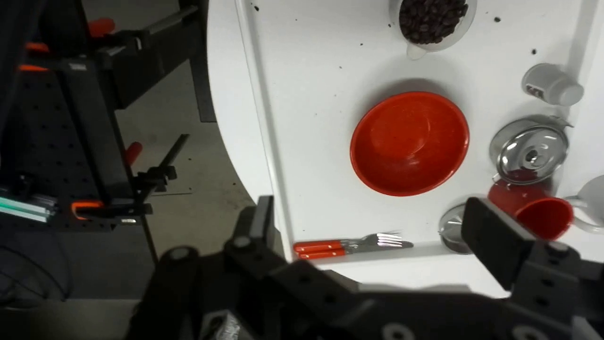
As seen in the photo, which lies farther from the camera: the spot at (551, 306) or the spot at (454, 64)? the spot at (454, 64)
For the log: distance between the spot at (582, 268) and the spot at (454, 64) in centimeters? 43.1cm
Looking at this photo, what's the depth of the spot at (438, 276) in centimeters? 71.6cm
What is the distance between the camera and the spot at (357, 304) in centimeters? 8.3cm
